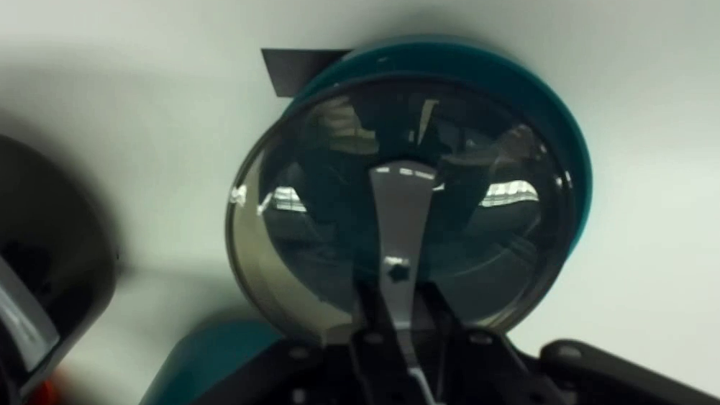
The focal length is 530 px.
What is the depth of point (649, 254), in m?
0.206
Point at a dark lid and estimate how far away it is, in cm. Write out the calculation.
Pixel: (423, 123)
Endpoints: (228, 213), (572, 196)
Size in pixels = sqrt((572 - 228)^2 + (213 - 196)^2) = 344 px
Physical size ≈ 10.5 cm
Depth = focal length * physical size / size in pixels = 530 * 10.5 / 344 = 16.2 cm
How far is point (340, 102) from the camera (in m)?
0.153
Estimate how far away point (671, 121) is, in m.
0.177
